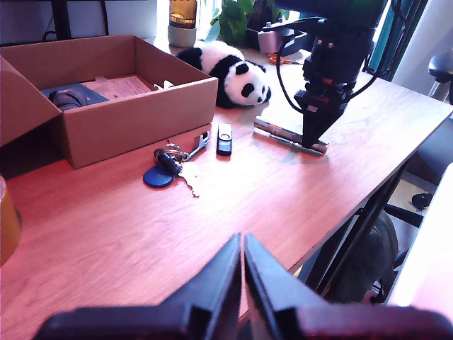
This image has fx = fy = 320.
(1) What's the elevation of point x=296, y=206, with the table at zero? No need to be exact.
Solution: Point x=296, y=206 is 0 centimetres above the table.
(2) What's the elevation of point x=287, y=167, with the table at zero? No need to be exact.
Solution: Relative to the table, the height of point x=287, y=167 is 0 centimetres.
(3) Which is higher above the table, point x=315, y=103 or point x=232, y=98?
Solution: Of point x=315, y=103 and point x=232, y=98, point x=315, y=103 is higher.
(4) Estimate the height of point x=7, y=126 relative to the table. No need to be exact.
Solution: Relative to the table, the height of point x=7, y=126 is 6 centimetres.
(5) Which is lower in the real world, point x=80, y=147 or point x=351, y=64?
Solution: The one that's lower is point x=80, y=147.
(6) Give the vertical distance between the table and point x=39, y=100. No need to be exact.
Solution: Relative to the table, the height of point x=39, y=100 is 8 centimetres.
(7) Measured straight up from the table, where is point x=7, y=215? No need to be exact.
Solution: Measured up from the table, point x=7, y=215 is at 3 centimetres.
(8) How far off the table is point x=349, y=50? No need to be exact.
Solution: Relative to the table, the height of point x=349, y=50 is 14 centimetres.
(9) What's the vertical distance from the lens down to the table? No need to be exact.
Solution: The lens's height over the table is 23 centimetres.
